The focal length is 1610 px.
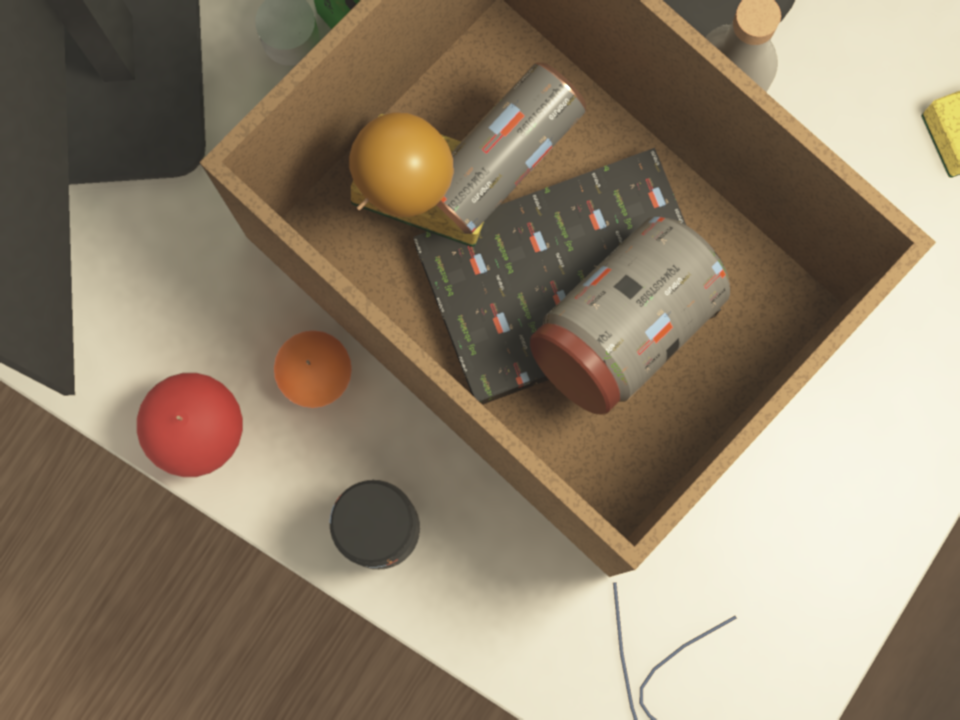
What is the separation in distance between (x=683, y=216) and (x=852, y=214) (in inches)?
8.09

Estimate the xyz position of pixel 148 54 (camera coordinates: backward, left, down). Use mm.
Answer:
(-1320, 272, -251)

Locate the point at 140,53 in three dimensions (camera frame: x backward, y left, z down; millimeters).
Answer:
(-1320, 279, -252)

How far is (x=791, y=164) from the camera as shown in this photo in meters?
1.14

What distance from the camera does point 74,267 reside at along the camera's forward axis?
1.30m

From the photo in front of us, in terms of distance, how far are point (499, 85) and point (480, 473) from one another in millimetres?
320

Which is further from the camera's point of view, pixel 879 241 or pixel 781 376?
pixel 781 376

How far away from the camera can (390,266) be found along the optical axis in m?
1.30

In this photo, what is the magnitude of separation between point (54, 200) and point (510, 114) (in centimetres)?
33.4

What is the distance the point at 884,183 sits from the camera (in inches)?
51.67

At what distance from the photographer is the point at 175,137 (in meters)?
1.31

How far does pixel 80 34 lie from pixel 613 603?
0.60 meters

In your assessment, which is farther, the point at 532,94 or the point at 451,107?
the point at 451,107

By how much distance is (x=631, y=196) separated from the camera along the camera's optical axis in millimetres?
1275

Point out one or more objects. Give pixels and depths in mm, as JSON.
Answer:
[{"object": "jar", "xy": [630, 314], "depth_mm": 1158}]

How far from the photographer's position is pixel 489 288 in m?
1.26

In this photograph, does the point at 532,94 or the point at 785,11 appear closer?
the point at 532,94

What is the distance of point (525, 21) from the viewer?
4.368 feet
